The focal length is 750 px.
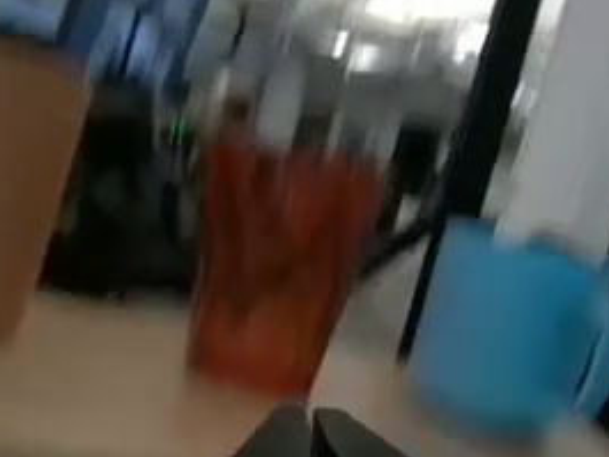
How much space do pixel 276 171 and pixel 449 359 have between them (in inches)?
5.48

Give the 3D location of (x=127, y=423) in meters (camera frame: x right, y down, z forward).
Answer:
(-0.068, 0.075, 0.275)

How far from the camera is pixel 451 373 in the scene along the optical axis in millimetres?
386

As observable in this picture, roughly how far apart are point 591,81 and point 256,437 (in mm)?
3641

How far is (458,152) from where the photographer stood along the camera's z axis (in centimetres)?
80.1

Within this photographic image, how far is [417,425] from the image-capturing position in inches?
14.19

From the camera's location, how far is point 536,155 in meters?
3.448

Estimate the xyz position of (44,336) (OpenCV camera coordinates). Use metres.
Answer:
(-0.128, 0.053, 0.355)

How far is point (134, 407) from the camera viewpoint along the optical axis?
293 millimetres

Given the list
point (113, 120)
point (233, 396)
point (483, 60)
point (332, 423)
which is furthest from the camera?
point (483, 60)

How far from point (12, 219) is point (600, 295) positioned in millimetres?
277

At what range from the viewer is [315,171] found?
330 millimetres

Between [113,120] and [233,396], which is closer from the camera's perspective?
[233,396]

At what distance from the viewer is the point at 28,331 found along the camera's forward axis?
357 millimetres

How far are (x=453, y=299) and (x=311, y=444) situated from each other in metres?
0.304

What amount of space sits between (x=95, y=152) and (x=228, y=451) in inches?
12.69

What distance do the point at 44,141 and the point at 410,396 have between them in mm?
233

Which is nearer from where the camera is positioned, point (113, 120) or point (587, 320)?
point (587, 320)

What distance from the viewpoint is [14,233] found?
0.320 metres

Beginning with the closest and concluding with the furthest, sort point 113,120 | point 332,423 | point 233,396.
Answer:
point 332,423, point 233,396, point 113,120

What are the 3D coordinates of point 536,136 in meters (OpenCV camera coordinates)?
(1.014, -0.395, 3.434)

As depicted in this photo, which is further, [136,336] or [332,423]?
[136,336]

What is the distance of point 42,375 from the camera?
0.303 meters
